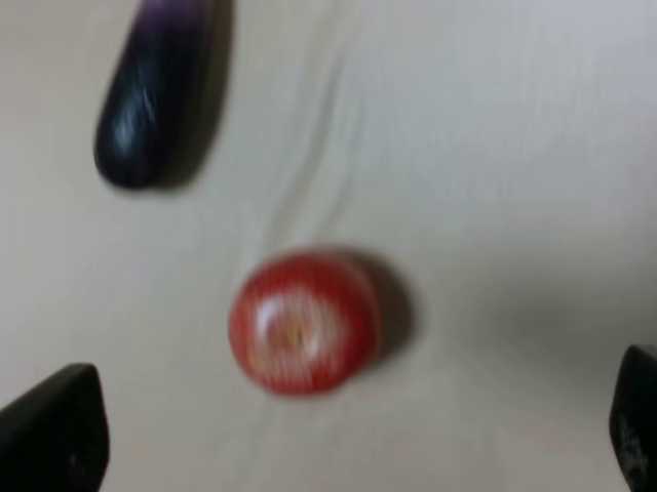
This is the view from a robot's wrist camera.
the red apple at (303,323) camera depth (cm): 27.4
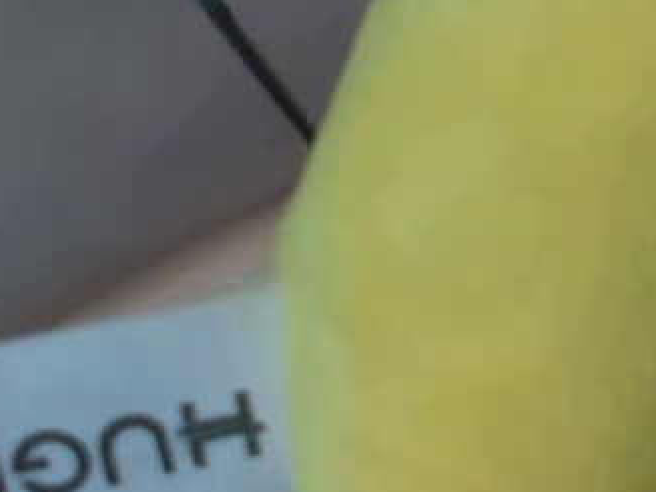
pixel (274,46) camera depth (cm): 25.5
